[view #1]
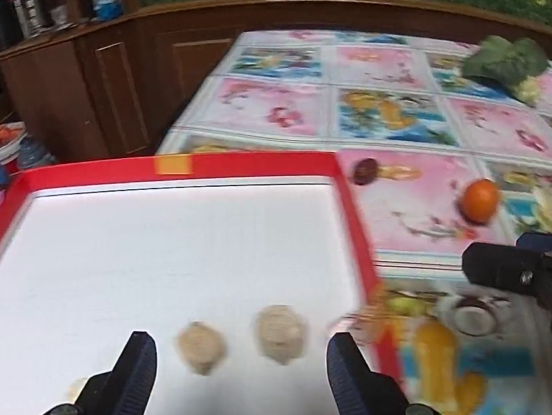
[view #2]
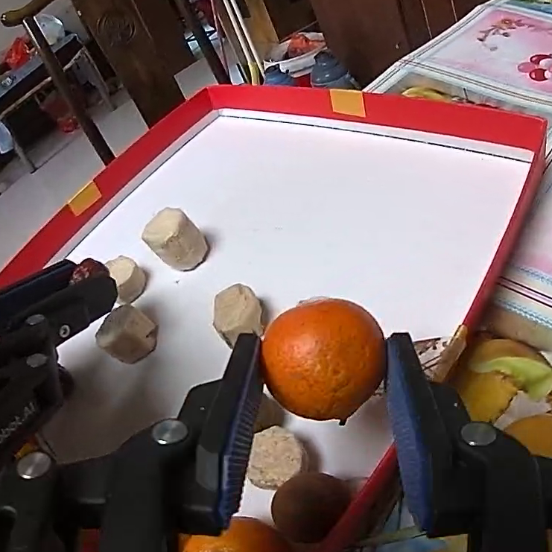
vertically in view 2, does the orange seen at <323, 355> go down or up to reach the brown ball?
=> down
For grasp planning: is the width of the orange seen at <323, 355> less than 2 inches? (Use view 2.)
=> yep
